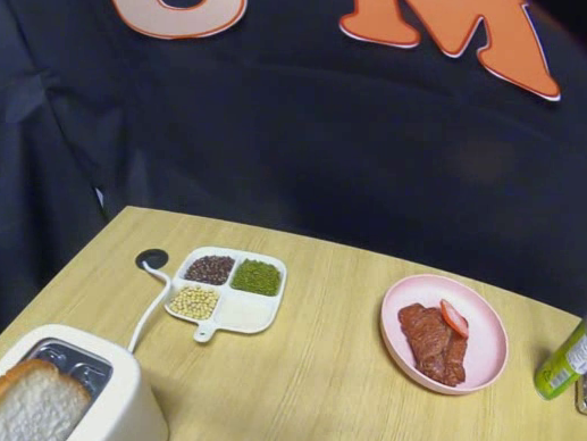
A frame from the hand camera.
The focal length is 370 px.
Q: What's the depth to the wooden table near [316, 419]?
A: About 35.3 cm.
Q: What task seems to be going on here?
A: Possibly preparing or sorting food
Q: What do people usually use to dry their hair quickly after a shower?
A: A hair dryer
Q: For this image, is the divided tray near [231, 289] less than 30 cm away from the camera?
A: Nope.
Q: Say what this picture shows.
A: A light wooden table holds a white toaster with bread, a divided tray of beans, a pink plate with brown meat-like food, and a green can.
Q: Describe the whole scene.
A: A light wooden table stands in front of a dark cloth with parts of large orange letters at the top. On the left are a white toaster with bread in it and a white divided tray with three kinds of beans or seeds and one empty section. On the right are a pink plate with brown meat-like pieces and a red slice, and a green can at the edge of the view.
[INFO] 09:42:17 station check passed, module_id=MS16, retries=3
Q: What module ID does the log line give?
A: MS16
